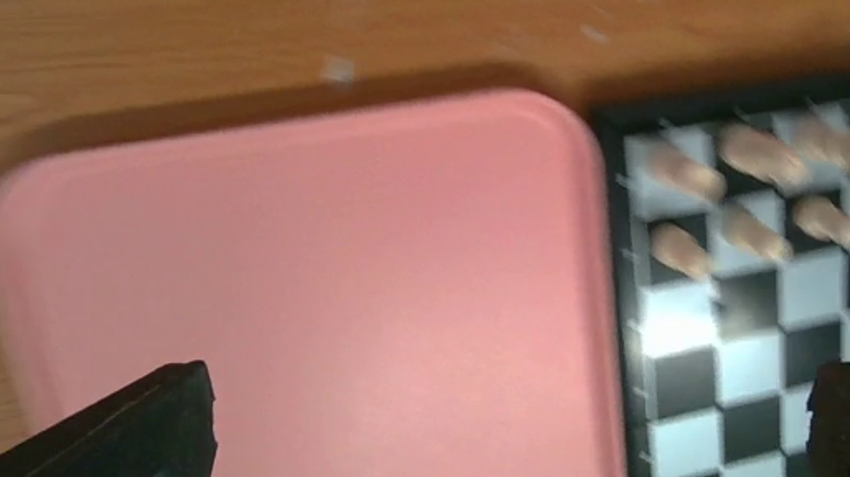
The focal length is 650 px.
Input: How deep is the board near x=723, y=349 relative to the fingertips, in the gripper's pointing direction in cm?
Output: 15.3
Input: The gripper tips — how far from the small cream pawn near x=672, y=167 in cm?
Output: 18.1
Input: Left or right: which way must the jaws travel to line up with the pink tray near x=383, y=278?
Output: left
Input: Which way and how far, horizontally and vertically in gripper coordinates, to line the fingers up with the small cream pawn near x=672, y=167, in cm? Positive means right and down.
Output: [6.5, 3.7]
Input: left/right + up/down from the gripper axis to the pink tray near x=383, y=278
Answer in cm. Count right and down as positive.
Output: [-5.2, 7.8]
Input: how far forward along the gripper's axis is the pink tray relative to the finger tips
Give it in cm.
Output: 14.7
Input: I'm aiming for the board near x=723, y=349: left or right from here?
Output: right
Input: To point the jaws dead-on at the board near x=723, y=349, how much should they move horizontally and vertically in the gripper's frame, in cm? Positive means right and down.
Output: [9.4, 11.9]
